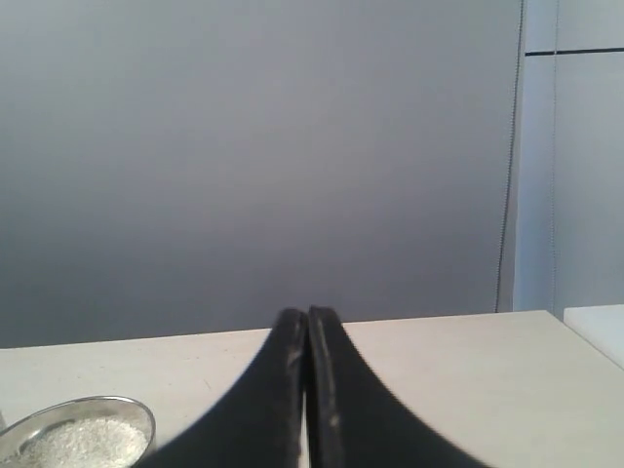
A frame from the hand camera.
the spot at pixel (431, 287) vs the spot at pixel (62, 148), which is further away spot at pixel (431, 287)
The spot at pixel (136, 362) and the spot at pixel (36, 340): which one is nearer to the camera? spot at pixel (136, 362)
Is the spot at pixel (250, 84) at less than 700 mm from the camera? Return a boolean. False
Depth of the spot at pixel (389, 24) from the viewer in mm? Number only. 857
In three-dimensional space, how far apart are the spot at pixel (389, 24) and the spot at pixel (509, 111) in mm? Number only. 284
